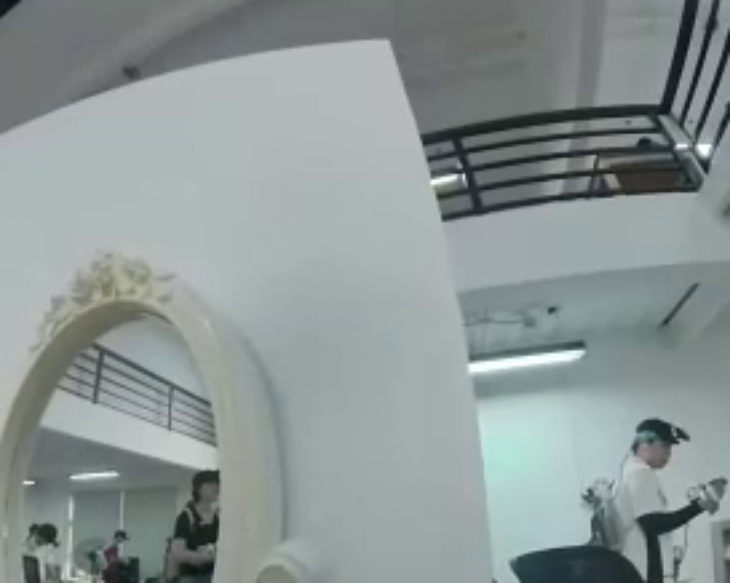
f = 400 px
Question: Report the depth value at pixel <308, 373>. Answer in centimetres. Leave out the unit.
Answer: 43.8

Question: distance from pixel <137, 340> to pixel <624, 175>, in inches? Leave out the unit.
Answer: 116.2

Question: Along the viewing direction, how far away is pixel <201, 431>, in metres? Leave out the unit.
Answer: 0.433

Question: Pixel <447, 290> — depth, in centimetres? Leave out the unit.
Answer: 46.5

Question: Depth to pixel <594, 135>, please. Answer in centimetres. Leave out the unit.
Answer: 270.1

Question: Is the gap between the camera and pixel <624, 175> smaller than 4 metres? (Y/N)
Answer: Y

